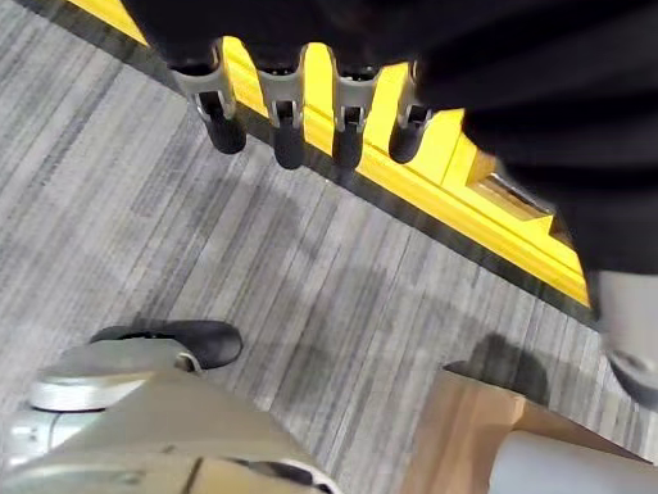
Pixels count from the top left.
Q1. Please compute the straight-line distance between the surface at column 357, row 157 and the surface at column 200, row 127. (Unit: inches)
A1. 18.2 in.

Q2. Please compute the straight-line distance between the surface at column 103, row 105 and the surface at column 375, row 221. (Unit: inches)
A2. 16.6 in.

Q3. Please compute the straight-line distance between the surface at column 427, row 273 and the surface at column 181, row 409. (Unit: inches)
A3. 19.9 in.

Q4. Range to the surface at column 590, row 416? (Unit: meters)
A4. 0.759 m.

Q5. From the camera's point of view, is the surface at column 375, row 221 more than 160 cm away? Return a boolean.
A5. False

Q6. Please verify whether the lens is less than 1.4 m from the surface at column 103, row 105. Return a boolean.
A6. True

